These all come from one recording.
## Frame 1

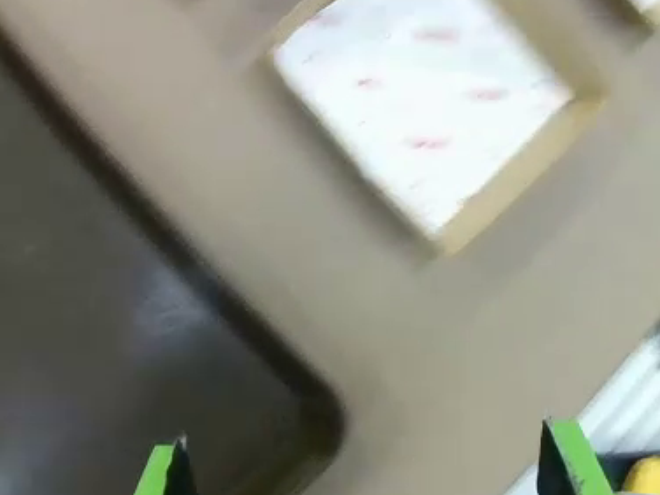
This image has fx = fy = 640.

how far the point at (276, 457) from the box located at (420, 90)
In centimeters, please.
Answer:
In the real scene, the point at (276, 457) and the box located at (420, 90) are separated by 21.3 cm, point to point.
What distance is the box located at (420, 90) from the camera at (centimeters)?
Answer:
From the viewpoint of this photo, the box located at (420, 90) is 33.8 cm away.
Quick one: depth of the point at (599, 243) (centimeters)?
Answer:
The distance from the camera to the point at (599, 243) comes out to 35.5 cm.
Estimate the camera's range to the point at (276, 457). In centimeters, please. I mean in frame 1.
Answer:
The distance from the camera to the point at (276, 457) comes out to 32.9 cm.
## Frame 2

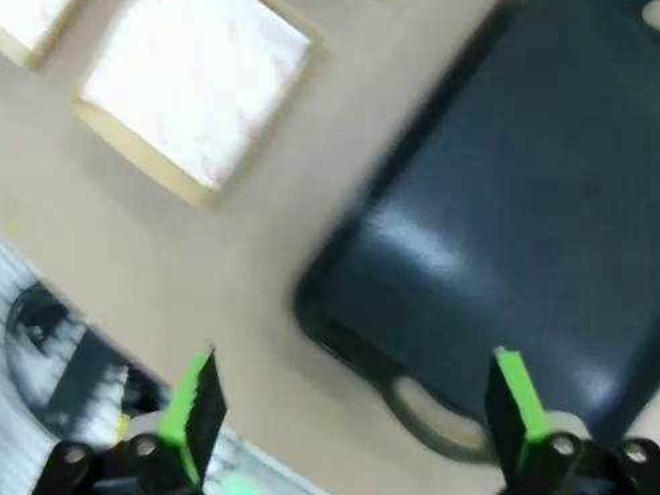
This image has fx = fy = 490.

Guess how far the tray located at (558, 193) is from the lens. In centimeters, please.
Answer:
The distance between the lens and the tray located at (558, 193) is 33.1 cm.
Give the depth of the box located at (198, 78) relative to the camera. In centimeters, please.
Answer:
In camera coordinates, the box located at (198, 78) has a depth of 33.5 cm.
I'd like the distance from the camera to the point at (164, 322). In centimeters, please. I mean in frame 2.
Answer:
From where the picture was taken, the point at (164, 322) is about 35.5 cm away.
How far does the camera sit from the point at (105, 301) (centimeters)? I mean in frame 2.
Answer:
Relative to the camera, the point at (105, 301) sits at a depth of 35.5 cm.
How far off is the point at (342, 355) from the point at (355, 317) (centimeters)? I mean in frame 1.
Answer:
The point at (342, 355) lies at a distance from the point at (355, 317) of about 2.2 cm.
